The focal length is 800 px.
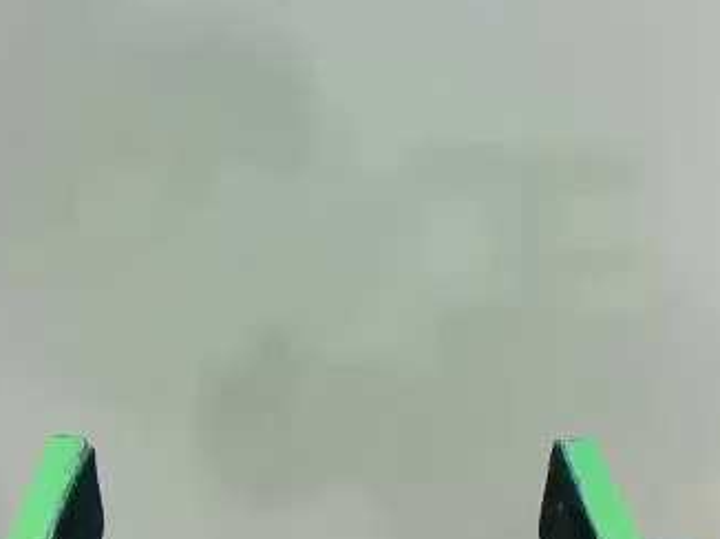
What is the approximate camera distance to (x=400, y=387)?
10.56 inches

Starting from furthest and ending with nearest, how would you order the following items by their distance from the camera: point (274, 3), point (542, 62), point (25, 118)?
point (542, 62)
point (274, 3)
point (25, 118)

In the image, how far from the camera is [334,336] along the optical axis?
264mm

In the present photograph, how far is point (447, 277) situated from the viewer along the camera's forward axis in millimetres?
276

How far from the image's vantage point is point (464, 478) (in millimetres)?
271

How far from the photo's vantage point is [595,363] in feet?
0.941

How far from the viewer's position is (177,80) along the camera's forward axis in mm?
258

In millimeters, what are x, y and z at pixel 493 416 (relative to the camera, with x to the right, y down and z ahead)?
(47, 52, 276)

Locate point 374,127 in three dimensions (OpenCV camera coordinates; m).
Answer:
(0.005, -0.049, 0.273)

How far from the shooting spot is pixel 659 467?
11.45 inches

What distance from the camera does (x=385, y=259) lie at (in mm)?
271

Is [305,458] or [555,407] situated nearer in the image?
[305,458]

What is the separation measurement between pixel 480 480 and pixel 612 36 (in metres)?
0.180

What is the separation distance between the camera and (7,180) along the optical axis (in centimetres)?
24.2

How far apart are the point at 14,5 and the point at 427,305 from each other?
0.177m

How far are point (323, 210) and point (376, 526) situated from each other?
0.109m

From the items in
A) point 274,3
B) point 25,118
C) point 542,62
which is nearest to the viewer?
point 25,118

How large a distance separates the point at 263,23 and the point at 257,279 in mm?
89

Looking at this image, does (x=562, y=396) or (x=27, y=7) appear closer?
(x=27, y=7)

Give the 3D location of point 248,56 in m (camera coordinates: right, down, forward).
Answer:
(-0.038, -0.073, 0.265)

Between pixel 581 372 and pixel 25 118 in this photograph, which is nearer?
pixel 25 118

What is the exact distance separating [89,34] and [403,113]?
0.369 ft

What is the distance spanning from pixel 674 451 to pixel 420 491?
0.106 m
